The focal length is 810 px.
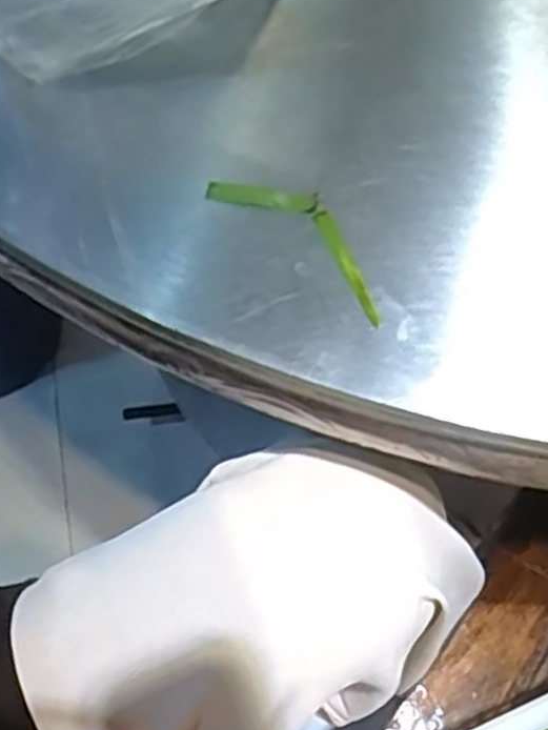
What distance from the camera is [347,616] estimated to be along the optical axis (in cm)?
27.6

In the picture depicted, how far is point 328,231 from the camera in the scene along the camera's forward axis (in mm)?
272

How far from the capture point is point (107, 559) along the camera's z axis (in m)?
0.314

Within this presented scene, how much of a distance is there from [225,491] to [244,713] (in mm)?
83

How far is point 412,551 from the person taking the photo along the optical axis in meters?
0.286

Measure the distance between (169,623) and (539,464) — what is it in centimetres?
13.9

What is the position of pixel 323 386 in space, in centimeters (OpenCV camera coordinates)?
(1.5, 0.8, 24.9)

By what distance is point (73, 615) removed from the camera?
0.302 m

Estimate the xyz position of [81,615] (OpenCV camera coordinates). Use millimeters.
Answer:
(-74, 97, 301)

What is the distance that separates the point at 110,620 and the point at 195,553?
4.1 cm

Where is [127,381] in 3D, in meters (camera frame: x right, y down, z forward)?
(-0.171, 0.026, 0.978)

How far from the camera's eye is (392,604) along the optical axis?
0.917ft

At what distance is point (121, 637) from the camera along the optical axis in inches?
11.29

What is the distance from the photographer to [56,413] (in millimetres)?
1009

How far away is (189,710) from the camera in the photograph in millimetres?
280
